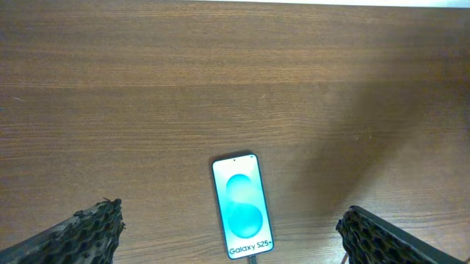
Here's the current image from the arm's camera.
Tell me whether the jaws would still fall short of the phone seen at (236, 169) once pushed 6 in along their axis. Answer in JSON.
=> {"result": true}
